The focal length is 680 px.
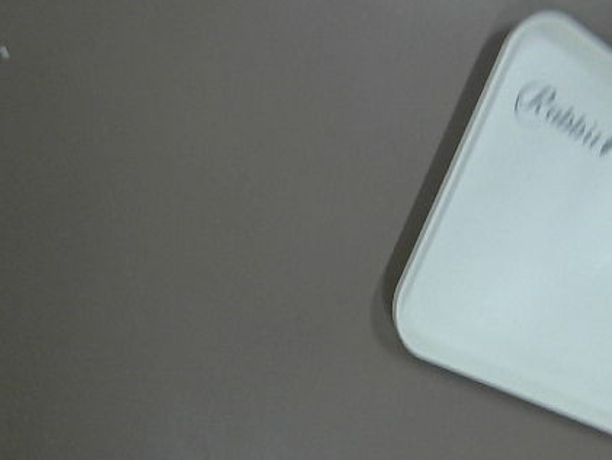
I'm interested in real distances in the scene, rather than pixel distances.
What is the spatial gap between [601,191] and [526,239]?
66mm

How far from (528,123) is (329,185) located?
141mm

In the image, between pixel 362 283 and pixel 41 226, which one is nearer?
pixel 41 226

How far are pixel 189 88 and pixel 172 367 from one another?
0.15 m

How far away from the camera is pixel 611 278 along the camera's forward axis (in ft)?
1.57

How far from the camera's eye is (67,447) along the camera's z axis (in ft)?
1.20

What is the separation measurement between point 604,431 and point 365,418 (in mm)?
204

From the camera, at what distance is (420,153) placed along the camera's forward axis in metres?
0.41

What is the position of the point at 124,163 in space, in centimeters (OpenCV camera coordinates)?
(-9.4, -3.4, 35.0)

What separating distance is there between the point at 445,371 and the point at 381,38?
0.22 meters

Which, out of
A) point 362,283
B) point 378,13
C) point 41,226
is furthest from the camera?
point 362,283

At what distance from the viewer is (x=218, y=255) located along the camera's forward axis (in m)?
0.38

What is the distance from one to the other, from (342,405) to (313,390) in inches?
0.91

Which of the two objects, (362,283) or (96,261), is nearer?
(96,261)

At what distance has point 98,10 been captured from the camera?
1.092ft

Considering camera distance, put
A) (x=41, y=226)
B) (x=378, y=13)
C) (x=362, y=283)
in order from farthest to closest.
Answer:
(x=362, y=283) → (x=378, y=13) → (x=41, y=226)

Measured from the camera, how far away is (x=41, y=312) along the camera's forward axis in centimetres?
34.9

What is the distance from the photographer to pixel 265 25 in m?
0.36

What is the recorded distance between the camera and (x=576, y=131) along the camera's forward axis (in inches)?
17.51

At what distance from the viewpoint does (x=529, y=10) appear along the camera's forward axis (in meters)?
0.42

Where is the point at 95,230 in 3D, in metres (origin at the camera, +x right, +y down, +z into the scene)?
(-0.109, 0.000, 0.351)

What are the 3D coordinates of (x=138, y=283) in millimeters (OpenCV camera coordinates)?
(-90, 28, 364)

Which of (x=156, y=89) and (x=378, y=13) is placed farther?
(x=378, y=13)
